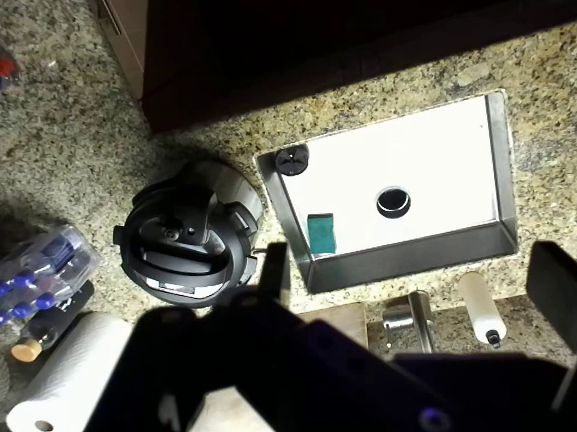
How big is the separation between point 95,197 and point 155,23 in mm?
484

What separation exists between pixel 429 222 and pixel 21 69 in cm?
97.1

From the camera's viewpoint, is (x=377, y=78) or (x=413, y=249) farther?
(x=413, y=249)

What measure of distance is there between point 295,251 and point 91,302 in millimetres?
547

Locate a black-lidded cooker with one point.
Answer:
[182, 252]

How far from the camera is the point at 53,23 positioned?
0.865 meters

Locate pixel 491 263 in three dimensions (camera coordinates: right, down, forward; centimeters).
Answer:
(48.0, 11.4, 100.4)

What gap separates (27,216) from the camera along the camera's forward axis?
1.080 meters

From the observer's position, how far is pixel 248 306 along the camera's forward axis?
0.375 ft

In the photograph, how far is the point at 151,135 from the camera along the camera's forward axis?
37.39 inches

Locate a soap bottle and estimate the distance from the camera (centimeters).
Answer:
(483,309), 90.8 centimeters

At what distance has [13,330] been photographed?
1.098 metres

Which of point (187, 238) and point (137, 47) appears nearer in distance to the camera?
point (187, 238)

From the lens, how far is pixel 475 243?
3.477 feet

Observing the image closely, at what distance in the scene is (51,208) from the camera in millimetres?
1062

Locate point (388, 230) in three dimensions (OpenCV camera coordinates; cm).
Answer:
(27.3, 3.9, 117.7)

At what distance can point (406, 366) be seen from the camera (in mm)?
93

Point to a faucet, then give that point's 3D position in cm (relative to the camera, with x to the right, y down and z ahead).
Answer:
[419, 321], at (23.8, 19.2, 77.8)

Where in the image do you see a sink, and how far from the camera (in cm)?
(411, 258), 109.8 cm

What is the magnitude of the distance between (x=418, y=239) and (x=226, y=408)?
2.061 feet

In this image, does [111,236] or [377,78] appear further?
[111,236]
